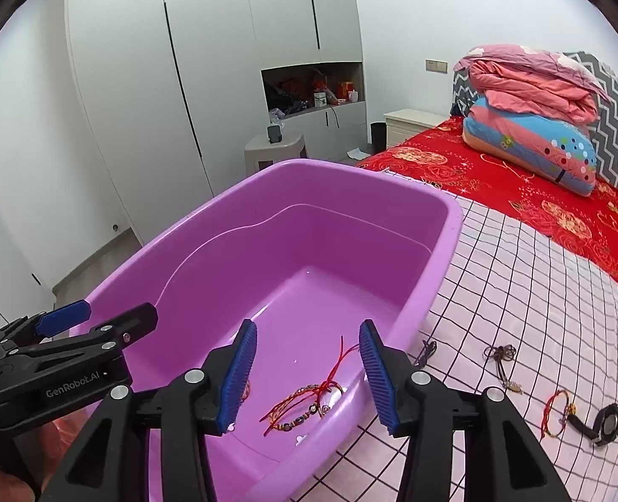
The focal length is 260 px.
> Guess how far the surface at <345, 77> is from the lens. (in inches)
Depth: 76 inches.
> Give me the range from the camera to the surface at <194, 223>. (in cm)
The camera is 27 centimetres from the surface at <194, 223>.
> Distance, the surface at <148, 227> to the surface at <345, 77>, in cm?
Best guess: 200 centimetres.
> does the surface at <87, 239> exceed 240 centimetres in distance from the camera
no
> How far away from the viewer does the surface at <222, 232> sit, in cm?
Looks like 31 centimetres.
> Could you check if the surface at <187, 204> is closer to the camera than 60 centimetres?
no
